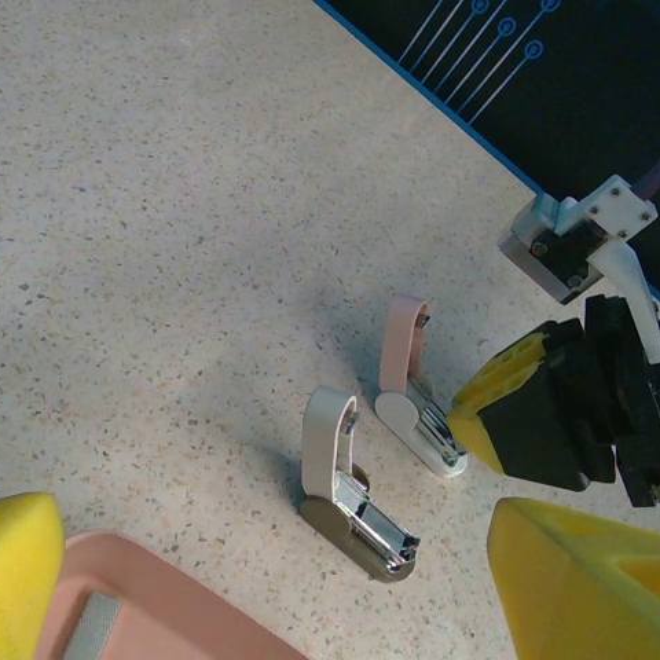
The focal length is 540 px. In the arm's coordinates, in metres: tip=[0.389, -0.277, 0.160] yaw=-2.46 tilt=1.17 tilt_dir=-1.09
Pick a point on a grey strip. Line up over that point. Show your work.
Grey strip: pixel (95, 626)
Where the gripper would land: (112, 634)
Offset right in the picture: about -0.007 m
Offset up in the picture: about 0.003 m
Picture right, in the arm's axes = (cos(yaw), sin(yaw)) = (cos(-2.46), sin(-2.46)) = (-0.777, -0.630)
Picture up, in the arm's axes = (-sin(yaw), cos(yaw)) = (0.630, -0.777)
Move = offset right * picture right + offset up * picture up = -0.007 * (-0.777, -0.630) + 0.003 * (0.630, -0.777) = (0.007, 0.002) m
Target = tip + move = (0.389, -0.277) + (0.007, 0.002) = (0.396, -0.275) m
Distance to move = sqrt(0.007^2 + 0.002^2) = 0.007 m
Already lined up (within 0.02 m)? 0.007 < 0.02, so yes
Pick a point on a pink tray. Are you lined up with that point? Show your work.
Pink tray: pixel (184, 612)
Where the gripper would land: (112, 634)
Offset right in the picture: about 0.022 m
Offset up in the picture: about 0.007 m
Picture right, in the arm's axes = (cos(yaw), sin(yaw)) = (cos(-2.46), sin(-2.46)) = (-0.777, -0.630)
Picture up, in the arm's axes = (-sin(yaw), cos(yaw)) = (0.630, -0.777)
Move = offset right * picture right + offset up * picture up = 0.022 * (-0.777, -0.630) + 0.007 * (0.630, -0.777) = (-0.013, -0.019) m
Target = tip + move = (0.389, -0.277) + (-0.013, -0.019) = (0.376, -0.296) m
Distance to move = sqrt((-0.013)^2 + (-0.019)^2) = 0.023 m
Lined up (within 0.02 m)? 0.023 >= 0.02, so no
